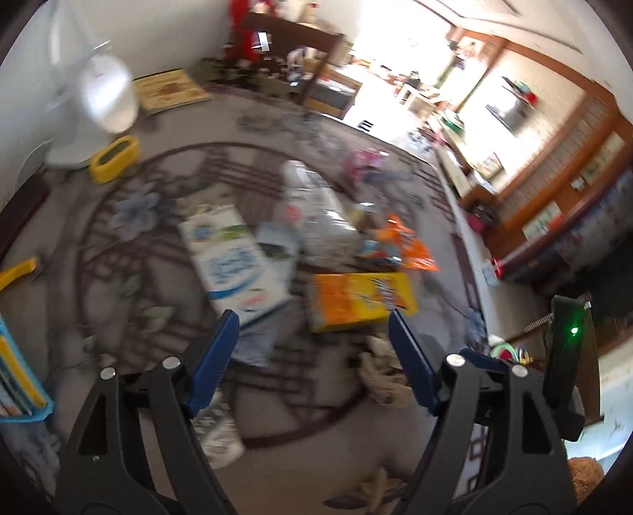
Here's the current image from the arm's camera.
> depth of the crumpled paper at pixel 384,372
(Unit: centimetres) Roughly is fine. Answer in JSON.
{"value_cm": 22}
> which of the milk carton at pixel 233,265 and the yellow box at pixel 359,301 does the camera see from farther away
Answer in JSON.
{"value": "yellow box"}
> Estimate the distance that separates the yellow box at pixel 359,301 and the crumpled paper at pixel 384,372. (Unit: centimetres) Roughly is fine. Answer in JSON.
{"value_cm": 8}
> At what distance from the camera does point 110,209 appear? (Unit: centimetres) Roughly is fine. Answer in JSON.
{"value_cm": 23}
> Could you estimate how far point 249,141 is from the camera? (Unit: centimetres) Roughly is fine. Answer in JSON.
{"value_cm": 39}
> For this image, determine the depth of point 268,227. (Unit: centimetres) Roughly is fine. Answer in JSON.
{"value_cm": 26}
> Where along the depth axis is point 476,157, counting from the camera? (Unit: centimetres) Roughly is fine. Answer in JSON.
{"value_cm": 259}
